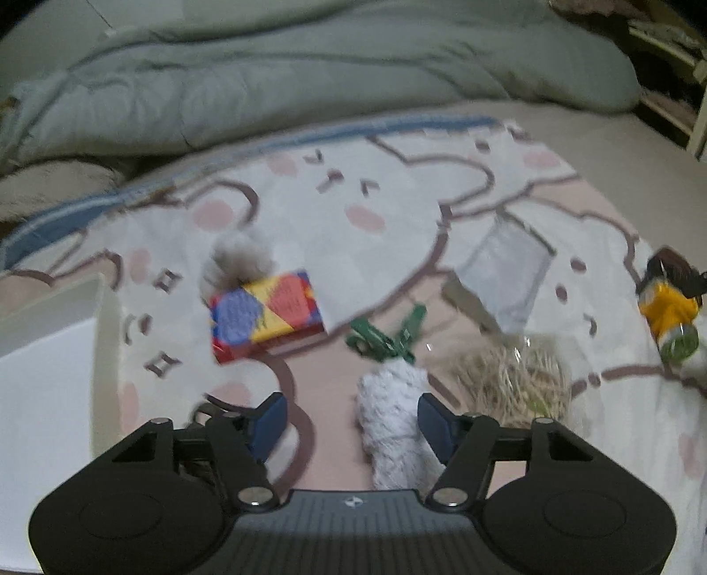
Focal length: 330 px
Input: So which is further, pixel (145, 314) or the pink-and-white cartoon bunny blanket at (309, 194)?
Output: the pink-and-white cartoon bunny blanket at (309, 194)
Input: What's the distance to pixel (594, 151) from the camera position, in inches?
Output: 19.1 inches
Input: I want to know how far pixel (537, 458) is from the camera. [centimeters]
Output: 7.1 centimeters
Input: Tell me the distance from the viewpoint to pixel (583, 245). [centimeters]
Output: 30.4 centimeters
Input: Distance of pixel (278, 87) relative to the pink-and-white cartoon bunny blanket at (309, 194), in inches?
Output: 12.3 inches
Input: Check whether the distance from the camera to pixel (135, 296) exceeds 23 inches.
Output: no
